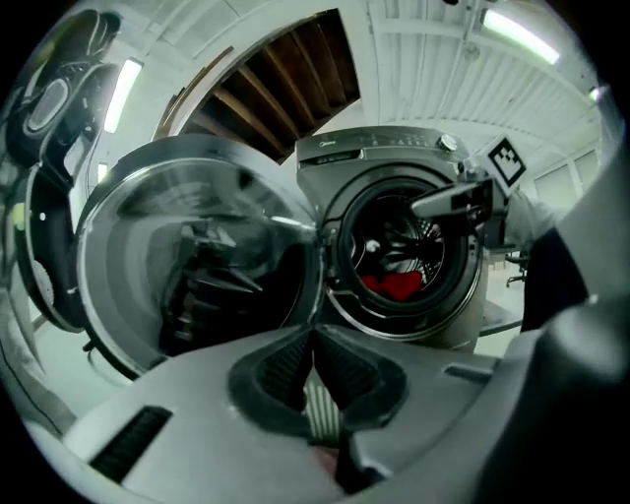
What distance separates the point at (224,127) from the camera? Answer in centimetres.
106.4 cm.
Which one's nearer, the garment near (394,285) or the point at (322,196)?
The point at (322,196).
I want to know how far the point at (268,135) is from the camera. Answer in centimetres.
139.7 cm.
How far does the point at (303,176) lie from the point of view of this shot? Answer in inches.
15.9 in.
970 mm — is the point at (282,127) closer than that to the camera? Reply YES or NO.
NO.
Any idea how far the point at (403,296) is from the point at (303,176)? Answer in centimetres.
48.2 cm.
